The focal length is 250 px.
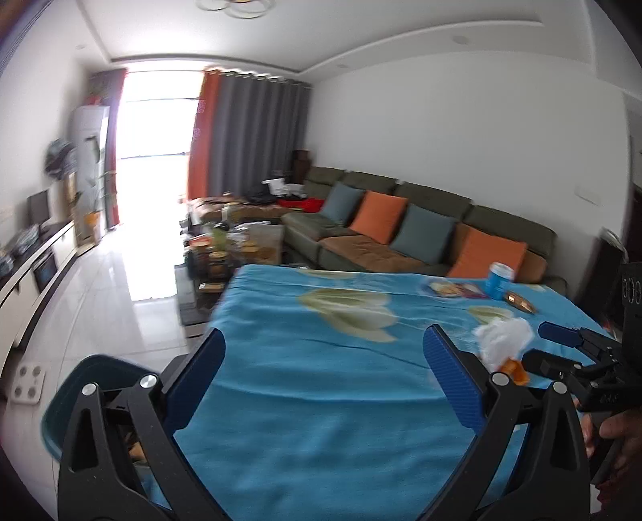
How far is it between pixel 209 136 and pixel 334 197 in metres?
2.175

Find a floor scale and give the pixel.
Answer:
(26,385)

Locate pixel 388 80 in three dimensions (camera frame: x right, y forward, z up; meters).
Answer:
(0.758, 2.251, 2.099)

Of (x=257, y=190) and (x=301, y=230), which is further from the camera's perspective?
(x=257, y=190)

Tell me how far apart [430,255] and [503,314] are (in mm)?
1233

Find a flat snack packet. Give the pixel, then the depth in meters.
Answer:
(454, 289), 0.483 meters

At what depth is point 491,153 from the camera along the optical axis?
152.3 cm

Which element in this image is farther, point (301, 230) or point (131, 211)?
point (131, 211)

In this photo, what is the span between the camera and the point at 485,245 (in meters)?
1.316

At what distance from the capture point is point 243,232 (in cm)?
125.2

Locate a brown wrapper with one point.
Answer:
(519, 301)

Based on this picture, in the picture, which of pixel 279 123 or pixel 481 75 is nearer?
pixel 481 75

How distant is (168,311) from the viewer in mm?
1388

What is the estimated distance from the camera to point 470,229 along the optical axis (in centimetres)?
145.8

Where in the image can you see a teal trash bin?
[86,381]

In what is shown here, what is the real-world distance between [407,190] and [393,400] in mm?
2090

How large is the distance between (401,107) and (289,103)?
208.3 centimetres

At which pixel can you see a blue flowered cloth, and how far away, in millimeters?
(321, 361), 269 millimeters

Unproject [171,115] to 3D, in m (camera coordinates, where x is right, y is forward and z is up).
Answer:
(-2.242, 2.649, 2.128)

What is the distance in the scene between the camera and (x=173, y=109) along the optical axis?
2616 millimetres

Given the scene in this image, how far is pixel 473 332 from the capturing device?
35.2cm

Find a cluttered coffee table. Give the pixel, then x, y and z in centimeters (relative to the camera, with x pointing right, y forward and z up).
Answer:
[228, 248], at (-45.1, 110.7, 5.4)

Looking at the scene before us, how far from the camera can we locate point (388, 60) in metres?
2.145
